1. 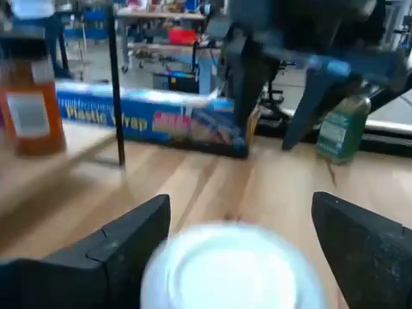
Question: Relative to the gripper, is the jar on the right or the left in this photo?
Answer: left

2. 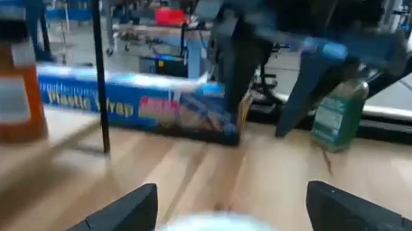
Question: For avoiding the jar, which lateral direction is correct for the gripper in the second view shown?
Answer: right

